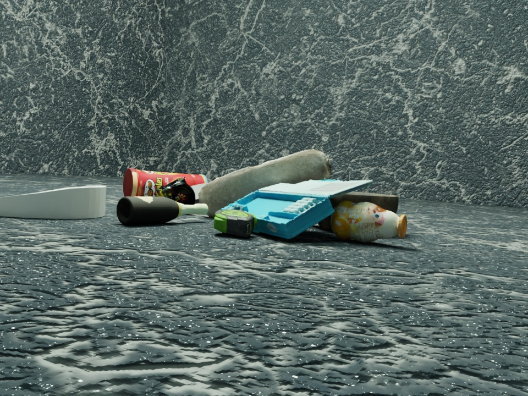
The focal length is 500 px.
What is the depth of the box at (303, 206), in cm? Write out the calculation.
Edges: (217, 213), (371, 181)
Physical span across the view ~ 26.4 cm
Span in pixels = sqrt((371 - 217)**2 + (213 - 181)**2) = 157 px
Depth = focal length * physical span / span in pixels = 500 * 26.4 / 157 = 84.1 cm
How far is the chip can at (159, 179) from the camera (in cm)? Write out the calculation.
Edges: (123, 181), (207, 181)
Physical span across the view ~ 22.8 cm
Span in pixels = 207 - 123 = 84 px
Depth = focal length * physical span / span in pixels = 500 * 22.8 / 84 = 135.7 cm
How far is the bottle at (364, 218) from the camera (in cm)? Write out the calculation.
Edges: (331, 220), (407, 224)
Physical span across the view ~ 11.7 cm
Span in pixels = sqrt((407 - 331)**2 + (224 - 220)**2) = 76 px
Depth = focal length * physical span / span in pixels = 500 * 11.7 / 76 = 77.0 cm
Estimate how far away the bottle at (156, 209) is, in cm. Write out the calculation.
Edges: (116, 210), (208, 210)
Physical span across the view ~ 15.9 cm
Span in pixels = 208 - 116 = 92 px
Depth = focal length * physical span / span in pixels = 500 * 15.9 / 92 = 86.4 cm
